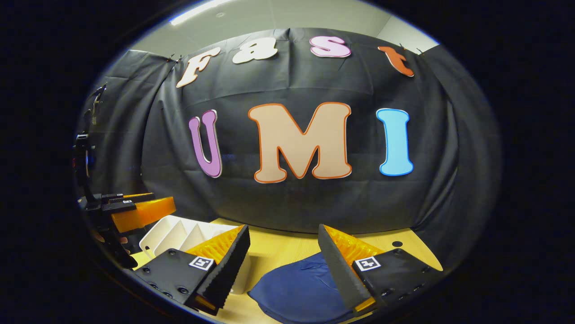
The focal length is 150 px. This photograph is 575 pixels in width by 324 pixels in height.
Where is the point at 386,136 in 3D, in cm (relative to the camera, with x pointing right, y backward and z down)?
(38.5, -45.7, -13.2)

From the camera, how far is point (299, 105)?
1.585ft

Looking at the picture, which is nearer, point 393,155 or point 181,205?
point 393,155

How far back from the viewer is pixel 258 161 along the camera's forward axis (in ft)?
1.771

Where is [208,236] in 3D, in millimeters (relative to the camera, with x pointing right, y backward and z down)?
(-282, -394, 281)

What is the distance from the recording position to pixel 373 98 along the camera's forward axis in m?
0.441

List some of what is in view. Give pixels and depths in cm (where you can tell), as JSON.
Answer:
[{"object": "yellow wooden table", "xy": [287, 245], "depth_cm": 56.4}, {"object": "bookshelf", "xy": [179, 231], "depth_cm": 36.8}, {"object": "dark blue schoolbag", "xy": [297, 288]}]

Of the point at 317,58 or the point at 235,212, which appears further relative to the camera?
the point at 235,212

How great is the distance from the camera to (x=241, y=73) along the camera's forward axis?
19.81 inches

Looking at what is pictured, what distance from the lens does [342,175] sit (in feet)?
1.668

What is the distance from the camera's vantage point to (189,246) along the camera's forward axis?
0.298 metres

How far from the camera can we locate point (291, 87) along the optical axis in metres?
0.482

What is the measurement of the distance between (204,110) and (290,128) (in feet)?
1.440

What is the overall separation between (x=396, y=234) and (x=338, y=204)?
0.462 meters

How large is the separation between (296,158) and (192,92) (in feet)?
2.371

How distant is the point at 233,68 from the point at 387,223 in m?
1.159

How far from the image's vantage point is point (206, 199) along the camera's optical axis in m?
0.656

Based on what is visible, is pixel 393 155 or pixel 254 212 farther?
pixel 254 212
